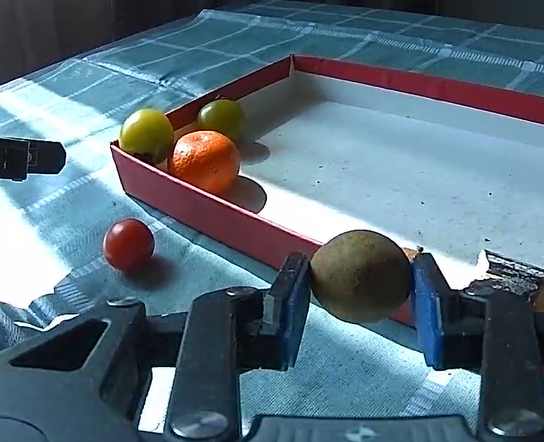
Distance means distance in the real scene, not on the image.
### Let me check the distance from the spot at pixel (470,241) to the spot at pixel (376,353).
Estimated: 86 millimeters.

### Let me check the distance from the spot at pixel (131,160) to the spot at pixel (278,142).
Estimated: 109 millimeters.

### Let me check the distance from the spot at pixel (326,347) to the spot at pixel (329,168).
Estimated: 143 millimeters.

